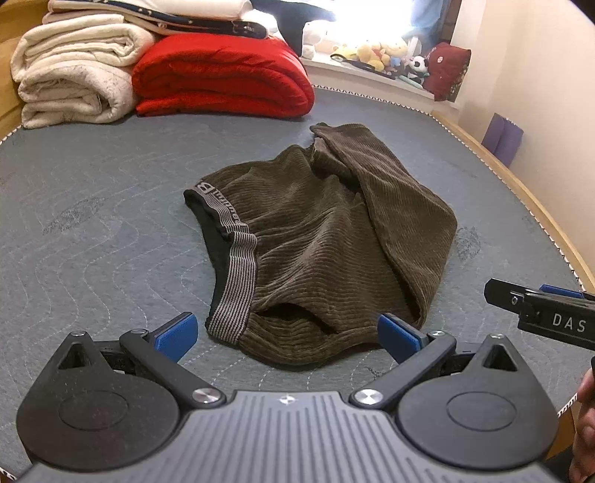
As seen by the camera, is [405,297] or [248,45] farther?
[248,45]

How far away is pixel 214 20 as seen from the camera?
2.048 feet

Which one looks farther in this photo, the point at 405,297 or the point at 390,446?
the point at 405,297

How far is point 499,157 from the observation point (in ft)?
3.603

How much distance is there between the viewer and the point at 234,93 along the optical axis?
2.407 feet

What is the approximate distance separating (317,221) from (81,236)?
1.298ft

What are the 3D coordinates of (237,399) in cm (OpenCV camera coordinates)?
(-1.3, 3.8, 6.0)

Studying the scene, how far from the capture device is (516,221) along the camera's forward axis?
657 mm

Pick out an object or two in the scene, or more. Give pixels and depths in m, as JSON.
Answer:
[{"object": "pants", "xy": [319, 237], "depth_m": 0.388}]

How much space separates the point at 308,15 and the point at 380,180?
2.284 ft

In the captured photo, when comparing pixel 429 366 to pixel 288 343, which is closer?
pixel 429 366

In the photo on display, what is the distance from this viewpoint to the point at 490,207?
2.216ft

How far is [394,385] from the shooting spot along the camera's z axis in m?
0.066

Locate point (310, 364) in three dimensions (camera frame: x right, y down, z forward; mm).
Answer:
(23, 133, 295)

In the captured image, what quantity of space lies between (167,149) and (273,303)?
0.496 metres

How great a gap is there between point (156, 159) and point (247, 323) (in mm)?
455

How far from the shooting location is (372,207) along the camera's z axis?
479 mm

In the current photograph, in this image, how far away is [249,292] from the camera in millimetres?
327
